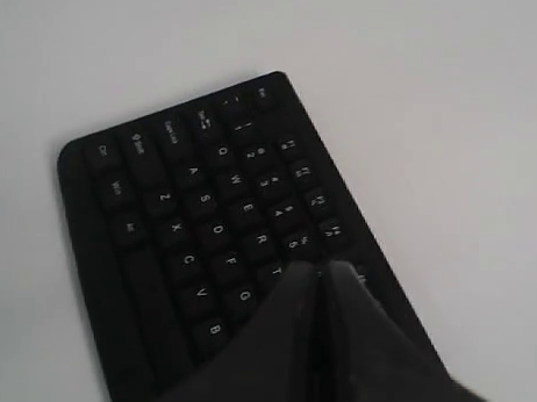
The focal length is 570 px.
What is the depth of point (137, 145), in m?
0.321
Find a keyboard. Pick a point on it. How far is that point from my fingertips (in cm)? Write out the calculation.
Where the fingertips would meet: pixel (318, 334), depth ≈ 12.0 cm
Keyboard: pixel (193, 199), depth ≈ 30.7 cm
Ahead = object depth − fingertip depth = 30.7 − 12.0 = 18.7 cm
Right of the fingertips ≈ -6.5 cm
Down from the fingertips ≈ -2.0 cm
Distance = √(ahead² + right² + down²) = √(18.7² + (-6.5)² + (-2.0)²) = 19.9 cm
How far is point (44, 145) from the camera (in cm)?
33.8
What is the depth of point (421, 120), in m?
0.365
